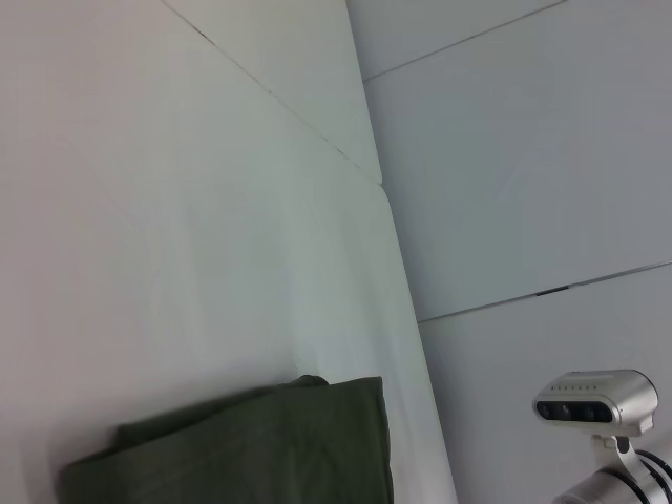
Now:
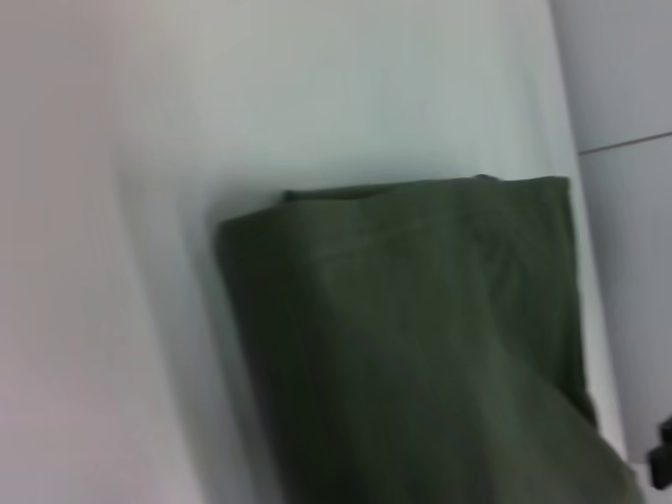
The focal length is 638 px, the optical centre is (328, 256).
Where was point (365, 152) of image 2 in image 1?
[204, 371]
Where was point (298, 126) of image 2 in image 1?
[140, 364]
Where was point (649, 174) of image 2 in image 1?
[483, 339]
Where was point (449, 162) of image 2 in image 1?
[289, 359]
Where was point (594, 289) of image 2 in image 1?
[448, 445]
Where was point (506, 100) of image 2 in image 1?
[347, 291]
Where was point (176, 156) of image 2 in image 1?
[26, 416]
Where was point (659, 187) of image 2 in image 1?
[493, 350]
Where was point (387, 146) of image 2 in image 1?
[226, 360]
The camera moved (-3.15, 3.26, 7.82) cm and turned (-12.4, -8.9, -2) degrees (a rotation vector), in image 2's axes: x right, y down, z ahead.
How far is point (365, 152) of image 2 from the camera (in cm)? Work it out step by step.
In image 1: (204, 371)
Lens distortion: small
Corrected for the turn = (204, 371) rotated by (12.4, 8.9, 2) degrees = (305, 228)
Disparity in y = 228 - 152 = 76 px
Pixels from centre = 228 - 256 = -28 px
Depth = (focal length * move down - pixels from centre * move ahead) / disparity = (638 * 3.26 - (-28) * 7.82) / 76 = (2079.88 - (-218.96)) / 76 = 2298.84 / 76 = 30.2 cm
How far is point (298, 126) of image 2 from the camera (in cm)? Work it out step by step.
In image 1: (140, 364)
Lens distortion: small
Corrected for the turn = (140, 364) rotated by (12.4, 8.9, 2) degrees = (245, 219)
Disparity in y = 219 - 126 = 93 px
Pixels from centre = 219 - 256 = -37 px
Depth = (focal length * move down - pixels from centre * move ahead) / disparity = (638 * 3.26 - (-37) * 7.82) / 93 = (2079.88 - (-289.34)) / 93 = 2369.22 / 93 = 25.5 cm
